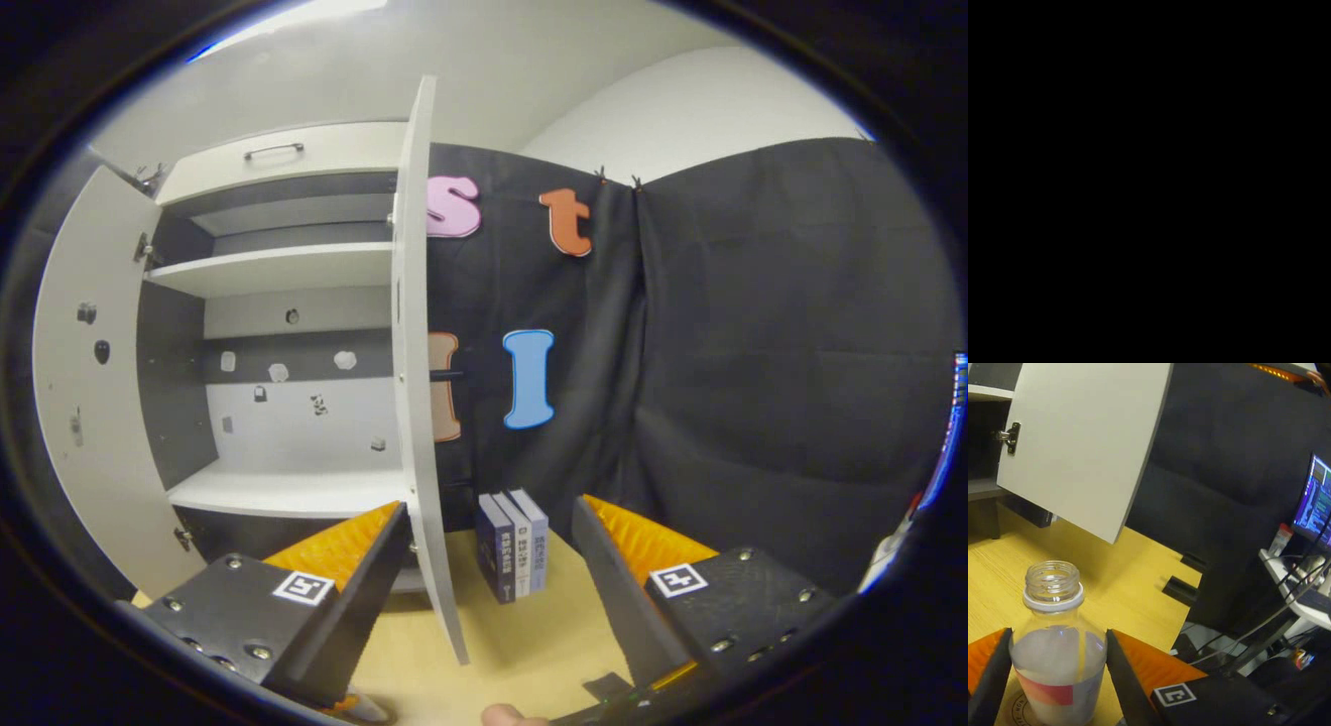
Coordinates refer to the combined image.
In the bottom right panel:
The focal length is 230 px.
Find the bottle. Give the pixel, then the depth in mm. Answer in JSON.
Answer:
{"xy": [1057, 648], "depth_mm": 96}

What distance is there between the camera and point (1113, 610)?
0.31 m

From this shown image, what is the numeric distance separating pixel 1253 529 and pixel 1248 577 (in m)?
0.24

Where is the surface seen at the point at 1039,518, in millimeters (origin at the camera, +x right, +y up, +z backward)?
(-219, 60, -421)

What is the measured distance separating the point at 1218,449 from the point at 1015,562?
2.950ft

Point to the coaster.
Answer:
[1025, 723]

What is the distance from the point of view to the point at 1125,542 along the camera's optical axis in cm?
51.2

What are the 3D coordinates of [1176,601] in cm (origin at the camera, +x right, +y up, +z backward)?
(5.3, -10.9, -39.2)

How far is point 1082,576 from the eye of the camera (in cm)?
34.9

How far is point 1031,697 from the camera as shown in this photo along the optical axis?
0.10 meters

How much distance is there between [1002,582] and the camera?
0.26 m

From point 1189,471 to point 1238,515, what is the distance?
0.949 ft

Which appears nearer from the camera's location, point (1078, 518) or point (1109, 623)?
point (1078, 518)

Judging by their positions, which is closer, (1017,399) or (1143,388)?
(1143,388)

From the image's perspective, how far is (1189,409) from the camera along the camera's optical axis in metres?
0.87

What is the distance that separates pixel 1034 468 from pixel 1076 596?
230 millimetres

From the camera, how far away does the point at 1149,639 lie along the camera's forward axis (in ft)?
0.95

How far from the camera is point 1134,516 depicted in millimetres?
1051

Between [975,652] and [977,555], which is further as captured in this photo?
[977,555]
